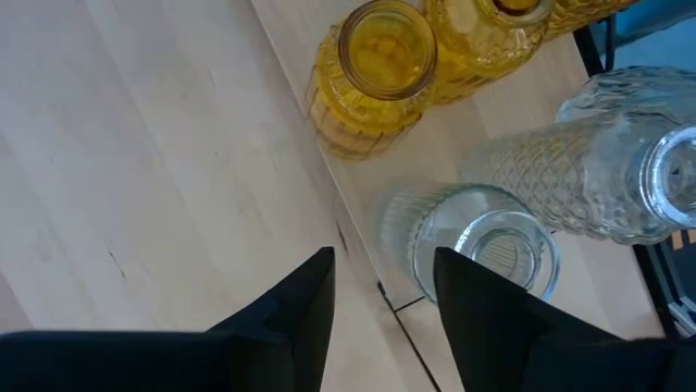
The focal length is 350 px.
How far does the amber vase at pixel column 374, row 71 sit from the gripper fingertips?
(A) 6.8 cm (B) 14.9 cm
=> (A)
